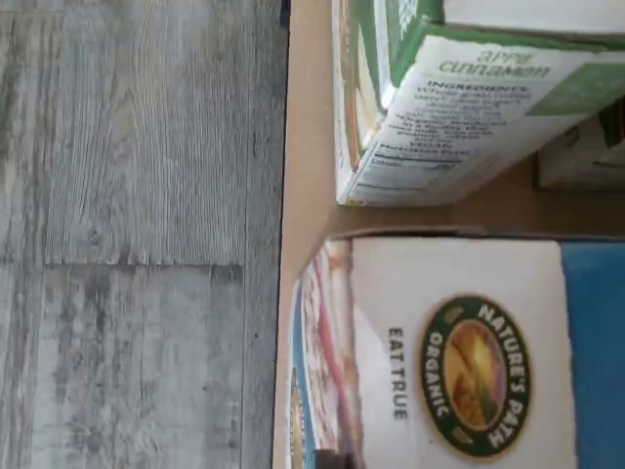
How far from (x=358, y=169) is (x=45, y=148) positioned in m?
0.264

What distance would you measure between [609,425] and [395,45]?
97mm

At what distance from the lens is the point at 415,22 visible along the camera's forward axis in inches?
5.02

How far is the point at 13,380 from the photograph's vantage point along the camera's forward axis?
382 millimetres

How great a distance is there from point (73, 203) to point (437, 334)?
34.6cm

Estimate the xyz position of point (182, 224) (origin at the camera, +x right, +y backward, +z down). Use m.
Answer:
(-0.094, -0.399, -0.014)

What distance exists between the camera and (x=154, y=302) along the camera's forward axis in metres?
0.391

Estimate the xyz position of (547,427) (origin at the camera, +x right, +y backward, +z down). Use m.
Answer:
(0.043, -0.112, 0.034)

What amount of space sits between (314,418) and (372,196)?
0.462ft

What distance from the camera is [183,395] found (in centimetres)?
38.4

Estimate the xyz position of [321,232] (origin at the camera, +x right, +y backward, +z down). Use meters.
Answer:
(0.001, -0.320, -0.007)

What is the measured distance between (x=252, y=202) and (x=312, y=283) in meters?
0.233

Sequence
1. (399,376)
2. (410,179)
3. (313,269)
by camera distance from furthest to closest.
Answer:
(410,179), (313,269), (399,376)

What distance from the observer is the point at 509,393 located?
0.367ft

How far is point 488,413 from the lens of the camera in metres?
0.111

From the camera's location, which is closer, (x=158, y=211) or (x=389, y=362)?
(x=389, y=362)

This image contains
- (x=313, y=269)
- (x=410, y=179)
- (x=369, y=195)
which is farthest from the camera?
(x=369, y=195)

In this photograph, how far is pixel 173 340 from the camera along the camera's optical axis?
0.388 metres

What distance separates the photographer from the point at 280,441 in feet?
0.994

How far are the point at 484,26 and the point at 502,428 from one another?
80 mm

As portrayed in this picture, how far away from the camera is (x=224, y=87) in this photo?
0.413 meters

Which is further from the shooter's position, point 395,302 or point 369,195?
point 369,195

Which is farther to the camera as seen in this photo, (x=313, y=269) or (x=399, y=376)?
(x=313, y=269)
